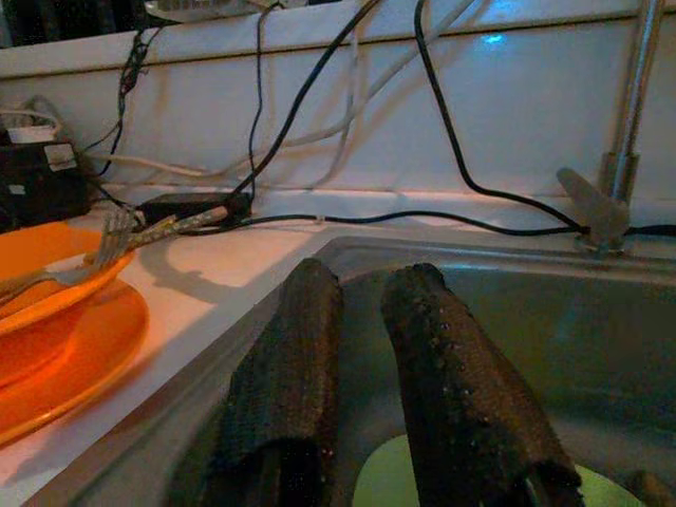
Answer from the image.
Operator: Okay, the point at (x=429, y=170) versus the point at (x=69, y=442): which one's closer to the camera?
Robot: The point at (x=69, y=442).
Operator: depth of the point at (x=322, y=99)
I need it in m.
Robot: 0.464m.
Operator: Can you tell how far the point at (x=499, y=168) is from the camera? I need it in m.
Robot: 0.433m.
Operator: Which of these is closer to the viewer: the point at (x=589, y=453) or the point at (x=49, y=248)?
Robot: The point at (x=49, y=248).
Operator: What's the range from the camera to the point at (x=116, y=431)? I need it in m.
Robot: 0.210m.
